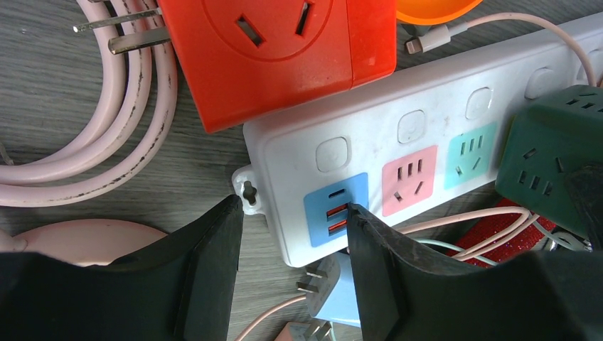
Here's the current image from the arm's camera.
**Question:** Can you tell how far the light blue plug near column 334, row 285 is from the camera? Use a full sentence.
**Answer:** From where the picture was taken, the light blue plug near column 334, row 285 is about 0.183 meters away.

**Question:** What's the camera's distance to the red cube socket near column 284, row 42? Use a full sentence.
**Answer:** The red cube socket near column 284, row 42 has a depth from the camera of 0.075 meters.

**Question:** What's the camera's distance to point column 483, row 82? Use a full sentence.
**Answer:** Point column 483, row 82 sits 0.148 meters from the camera.

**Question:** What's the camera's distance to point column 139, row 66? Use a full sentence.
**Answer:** Seen from the camera, point column 139, row 66 lies at a depth of 0.105 meters.

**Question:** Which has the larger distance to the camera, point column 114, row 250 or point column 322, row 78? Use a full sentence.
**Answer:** Out of point column 114, row 250 and point column 322, row 78, the one further from the camera is point column 114, row 250.

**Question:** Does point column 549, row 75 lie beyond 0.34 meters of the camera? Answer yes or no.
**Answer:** No

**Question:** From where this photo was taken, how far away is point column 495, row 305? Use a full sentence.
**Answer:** From the viewpoint of this photo, point column 495, row 305 is 0.044 meters away.

